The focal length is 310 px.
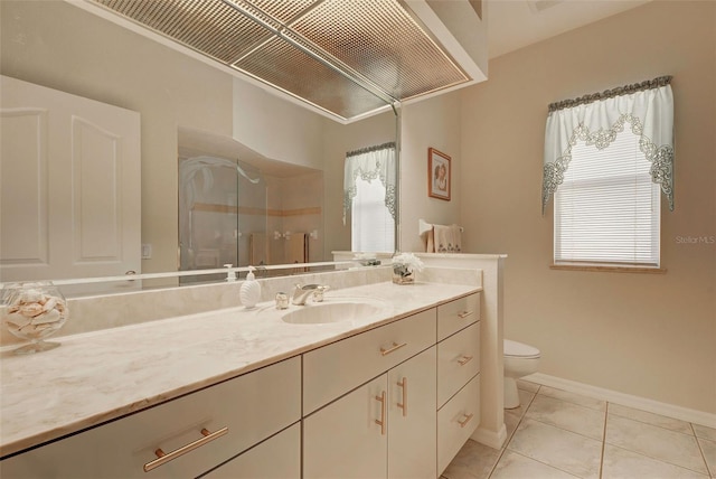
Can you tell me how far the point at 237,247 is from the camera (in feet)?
3.87

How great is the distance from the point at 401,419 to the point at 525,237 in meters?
1.99

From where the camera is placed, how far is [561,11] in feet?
7.06

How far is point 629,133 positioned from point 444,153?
4.03 feet

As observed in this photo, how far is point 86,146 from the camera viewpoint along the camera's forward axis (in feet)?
2.80

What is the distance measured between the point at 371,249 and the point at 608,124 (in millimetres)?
1891

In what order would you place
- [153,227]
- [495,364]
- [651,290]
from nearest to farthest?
1. [153,227]
2. [495,364]
3. [651,290]

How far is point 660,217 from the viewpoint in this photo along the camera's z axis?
6.59 feet

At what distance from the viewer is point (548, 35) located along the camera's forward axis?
2.40 m

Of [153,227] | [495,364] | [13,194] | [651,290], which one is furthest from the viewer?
[651,290]

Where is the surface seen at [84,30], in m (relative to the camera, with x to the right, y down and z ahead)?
(-0.75, -0.57, 0.85)

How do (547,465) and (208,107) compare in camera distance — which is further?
(547,465)

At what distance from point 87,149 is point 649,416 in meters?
3.17

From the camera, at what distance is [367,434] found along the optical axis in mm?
948

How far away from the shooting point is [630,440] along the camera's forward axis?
175 cm

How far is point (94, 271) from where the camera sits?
2.86 ft

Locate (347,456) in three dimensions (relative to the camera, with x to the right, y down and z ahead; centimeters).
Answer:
(-3, 62, 88)

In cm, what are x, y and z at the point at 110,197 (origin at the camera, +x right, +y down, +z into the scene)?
(-71, -12, 89)

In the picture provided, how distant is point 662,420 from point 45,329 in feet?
9.99

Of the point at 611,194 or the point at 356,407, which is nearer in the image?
the point at 356,407

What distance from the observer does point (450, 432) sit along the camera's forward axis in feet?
4.67

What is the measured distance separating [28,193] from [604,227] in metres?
2.97
